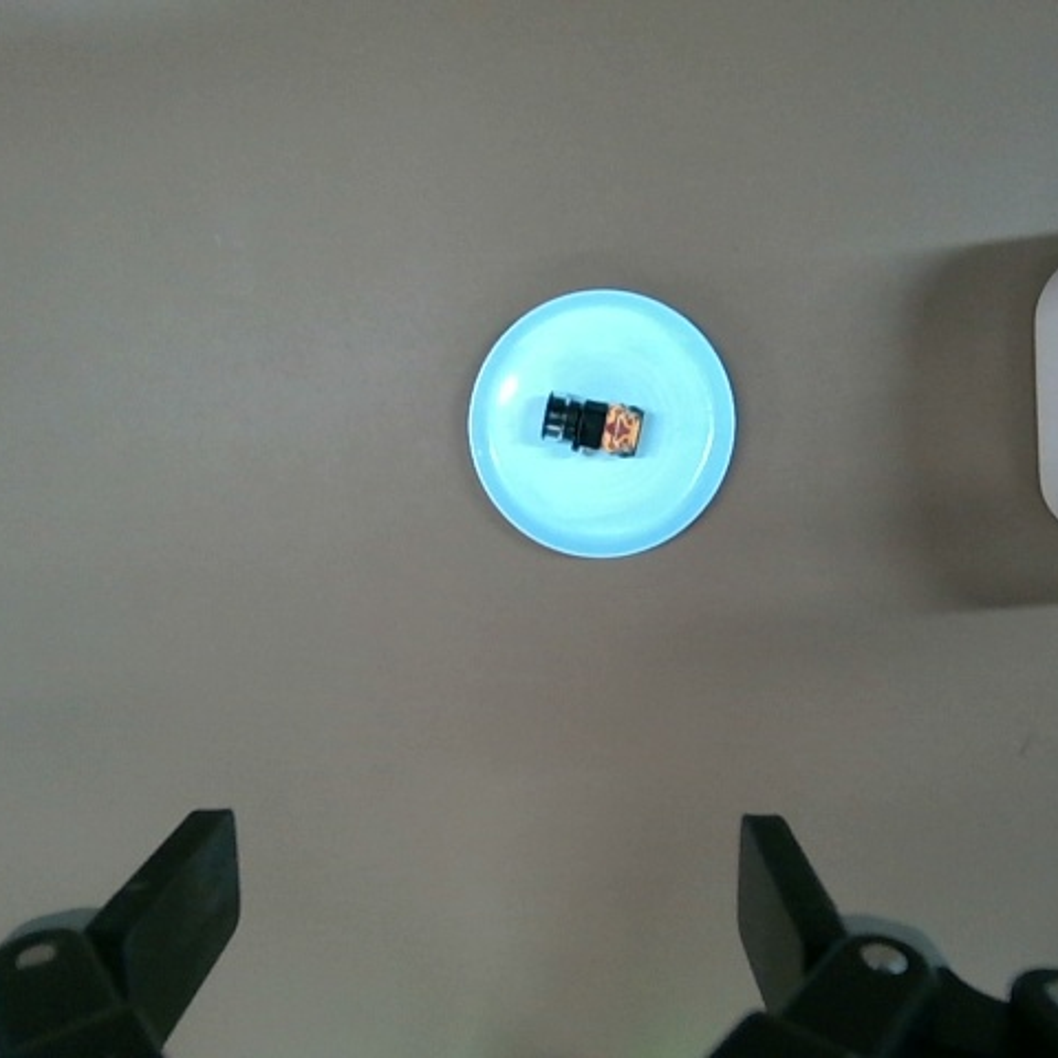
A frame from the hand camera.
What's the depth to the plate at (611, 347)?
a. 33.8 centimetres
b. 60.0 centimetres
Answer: b
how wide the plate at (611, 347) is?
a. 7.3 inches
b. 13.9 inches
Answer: a
